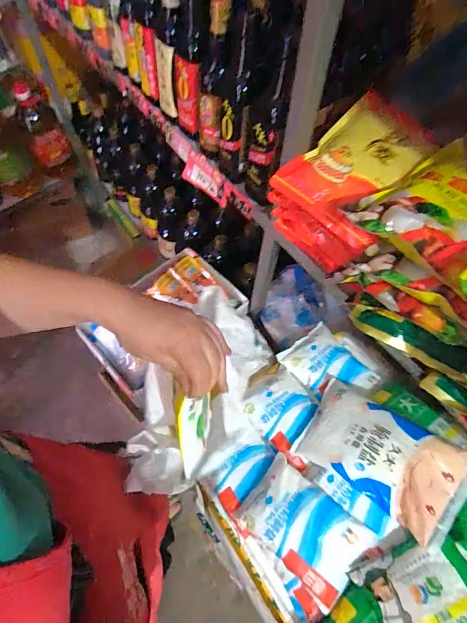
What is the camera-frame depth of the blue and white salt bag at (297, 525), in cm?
51.8
